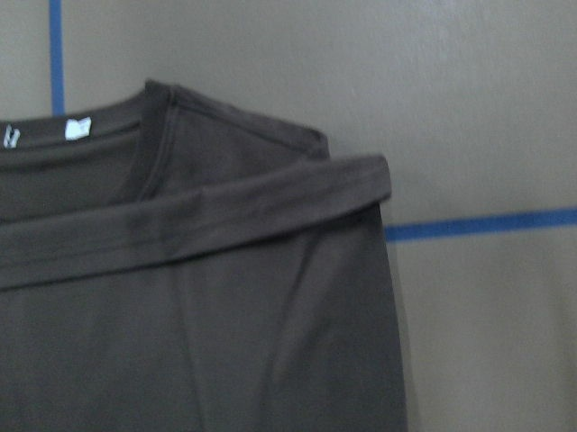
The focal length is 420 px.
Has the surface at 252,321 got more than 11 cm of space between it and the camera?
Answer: Yes.
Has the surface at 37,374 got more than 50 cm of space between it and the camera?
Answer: No.
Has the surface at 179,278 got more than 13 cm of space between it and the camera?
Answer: Yes.
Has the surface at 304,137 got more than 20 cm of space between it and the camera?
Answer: Yes.
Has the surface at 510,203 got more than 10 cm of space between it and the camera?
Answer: Yes.
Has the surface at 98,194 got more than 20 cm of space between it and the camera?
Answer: Yes.
